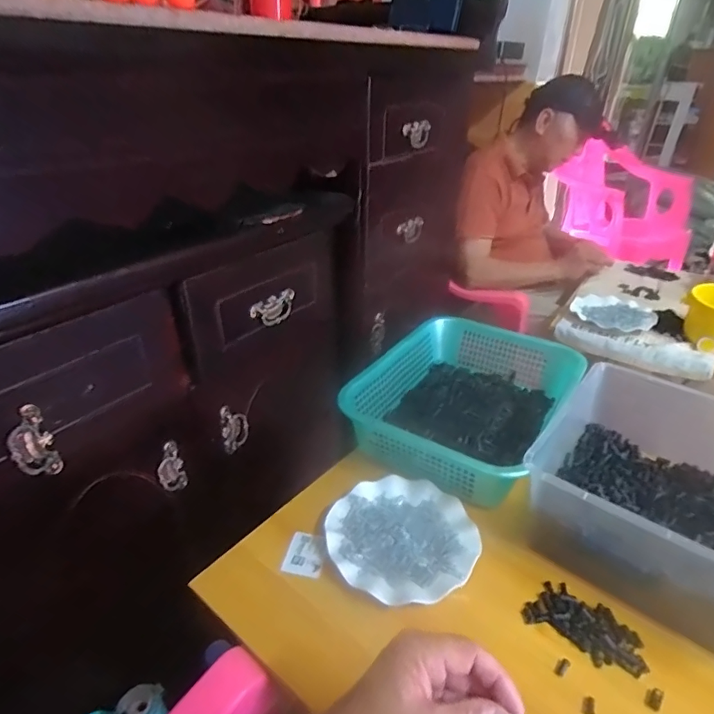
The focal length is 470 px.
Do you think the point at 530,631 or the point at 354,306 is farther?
the point at 354,306

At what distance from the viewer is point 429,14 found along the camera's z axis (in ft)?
3.092

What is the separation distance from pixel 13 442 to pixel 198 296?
25.1 centimetres

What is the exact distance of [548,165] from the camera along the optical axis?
1360mm

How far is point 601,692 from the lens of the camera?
18.24 inches

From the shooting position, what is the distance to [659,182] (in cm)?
217.8

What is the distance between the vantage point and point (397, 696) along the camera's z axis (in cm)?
30.2

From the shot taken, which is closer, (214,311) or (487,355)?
(214,311)

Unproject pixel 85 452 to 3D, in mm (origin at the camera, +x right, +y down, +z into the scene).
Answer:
(-318, 112, 555)

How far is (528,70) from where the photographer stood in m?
1.628

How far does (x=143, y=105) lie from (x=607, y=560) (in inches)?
27.15

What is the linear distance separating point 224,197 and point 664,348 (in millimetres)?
946

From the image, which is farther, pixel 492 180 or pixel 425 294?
pixel 492 180

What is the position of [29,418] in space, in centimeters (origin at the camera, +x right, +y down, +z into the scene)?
(-33.3, 6.3, 48.1)

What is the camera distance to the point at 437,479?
66.1 cm

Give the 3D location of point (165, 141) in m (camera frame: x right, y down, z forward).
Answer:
(-0.210, -0.236, 0.520)

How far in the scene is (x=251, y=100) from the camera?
0.601 meters

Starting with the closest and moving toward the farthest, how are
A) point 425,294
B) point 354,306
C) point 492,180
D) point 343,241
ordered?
point 343,241, point 354,306, point 425,294, point 492,180

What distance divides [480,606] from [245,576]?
27.2 centimetres

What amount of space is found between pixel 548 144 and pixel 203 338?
3.800 feet

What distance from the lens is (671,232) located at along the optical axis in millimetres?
2198

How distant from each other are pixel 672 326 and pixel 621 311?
0.109 metres

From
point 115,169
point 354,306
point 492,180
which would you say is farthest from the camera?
point 492,180
